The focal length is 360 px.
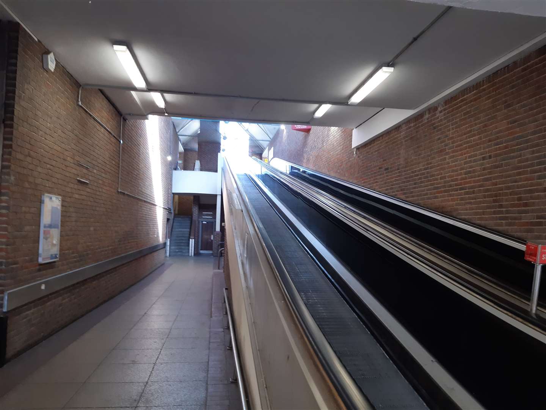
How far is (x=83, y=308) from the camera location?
6.00 m

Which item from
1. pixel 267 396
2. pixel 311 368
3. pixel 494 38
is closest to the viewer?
pixel 311 368

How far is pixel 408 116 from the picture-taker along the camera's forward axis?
698cm

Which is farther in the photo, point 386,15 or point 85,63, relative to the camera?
point 85,63

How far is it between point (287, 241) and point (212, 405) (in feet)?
10.3

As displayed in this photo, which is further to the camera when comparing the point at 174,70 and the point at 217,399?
the point at 174,70

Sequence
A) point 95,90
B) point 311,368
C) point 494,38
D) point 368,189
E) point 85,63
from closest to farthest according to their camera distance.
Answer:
point 311,368
point 494,38
point 85,63
point 95,90
point 368,189

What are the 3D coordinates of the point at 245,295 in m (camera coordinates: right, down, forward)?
(-0.29, 0.96, 3.77)

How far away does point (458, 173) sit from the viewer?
18.0 ft

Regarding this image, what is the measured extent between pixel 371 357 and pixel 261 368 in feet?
3.36

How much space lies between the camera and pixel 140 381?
3756 mm

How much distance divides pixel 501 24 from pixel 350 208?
376cm

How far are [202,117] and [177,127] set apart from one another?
16.2 m

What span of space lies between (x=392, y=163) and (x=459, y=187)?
7.66ft

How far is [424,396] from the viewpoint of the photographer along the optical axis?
262cm

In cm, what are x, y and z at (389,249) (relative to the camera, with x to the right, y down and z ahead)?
(149, 56, 452)

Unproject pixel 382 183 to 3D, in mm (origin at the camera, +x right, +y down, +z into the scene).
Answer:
(2479, -496, 8078)

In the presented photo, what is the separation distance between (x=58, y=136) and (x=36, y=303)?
2.23 metres

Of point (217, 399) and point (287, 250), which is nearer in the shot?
point (217, 399)

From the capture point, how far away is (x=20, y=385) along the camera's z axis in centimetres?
352

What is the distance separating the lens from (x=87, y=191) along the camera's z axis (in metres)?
6.00

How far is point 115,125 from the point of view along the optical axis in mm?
7414

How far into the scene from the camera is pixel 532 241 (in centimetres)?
393
